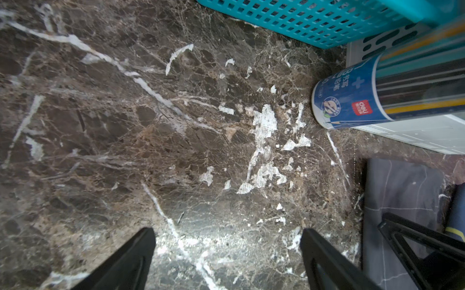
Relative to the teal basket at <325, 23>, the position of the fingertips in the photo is lower.
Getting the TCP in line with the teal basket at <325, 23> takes 10 cm to the right and 12 cm up.
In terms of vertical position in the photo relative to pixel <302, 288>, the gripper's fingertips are further up.
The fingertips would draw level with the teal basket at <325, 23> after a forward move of 15 cm.
